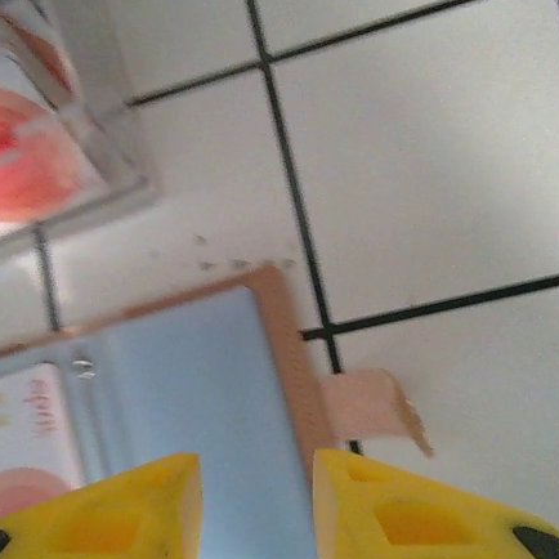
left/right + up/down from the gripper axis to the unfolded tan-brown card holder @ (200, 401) Left by 1.7 cm and down by 3.9 cm.
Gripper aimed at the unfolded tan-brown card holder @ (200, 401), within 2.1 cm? no
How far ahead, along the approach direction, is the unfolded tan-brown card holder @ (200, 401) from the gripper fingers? Approx. 7.2 cm.
